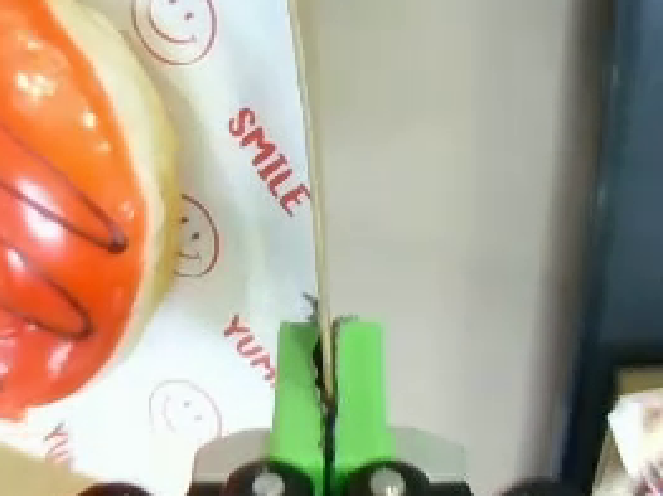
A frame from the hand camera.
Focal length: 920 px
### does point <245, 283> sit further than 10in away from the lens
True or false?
False

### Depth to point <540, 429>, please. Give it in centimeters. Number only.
39.8

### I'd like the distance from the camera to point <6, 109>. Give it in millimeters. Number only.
148

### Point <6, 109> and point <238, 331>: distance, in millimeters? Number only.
70

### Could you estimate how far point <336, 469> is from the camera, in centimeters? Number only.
12.2

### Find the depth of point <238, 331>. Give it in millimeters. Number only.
192

